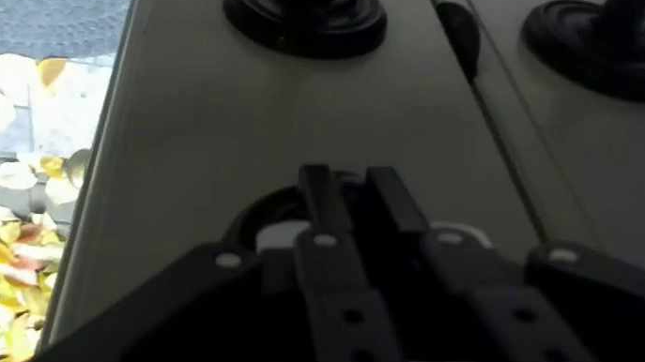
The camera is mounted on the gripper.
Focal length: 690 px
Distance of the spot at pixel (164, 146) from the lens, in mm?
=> Around 212 millimeters
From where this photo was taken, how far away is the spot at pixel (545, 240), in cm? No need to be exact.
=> Around 21 centimeters
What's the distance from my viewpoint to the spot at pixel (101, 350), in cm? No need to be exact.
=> Around 10 centimeters
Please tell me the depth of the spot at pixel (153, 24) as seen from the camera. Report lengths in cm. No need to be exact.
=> Around 26 centimeters
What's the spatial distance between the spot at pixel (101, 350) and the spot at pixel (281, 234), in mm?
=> Around 81 millimeters
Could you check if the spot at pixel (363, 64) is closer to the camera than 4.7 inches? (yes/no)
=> No
